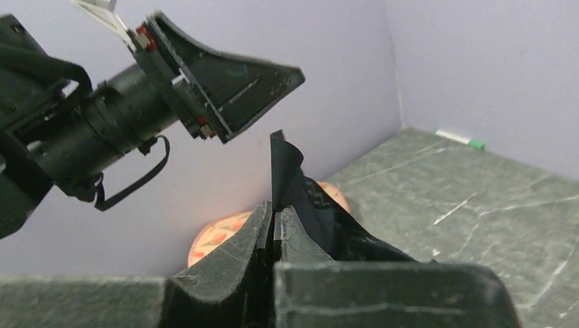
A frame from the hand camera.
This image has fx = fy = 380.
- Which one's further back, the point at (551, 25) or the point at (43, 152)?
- the point at (551, 25)
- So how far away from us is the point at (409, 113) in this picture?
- 94.6 centimetres
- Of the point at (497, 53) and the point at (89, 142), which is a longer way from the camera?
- the point at (497, 53)
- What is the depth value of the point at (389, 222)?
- 69.3 centimetres
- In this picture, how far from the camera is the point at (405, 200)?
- 73.1 centimetres
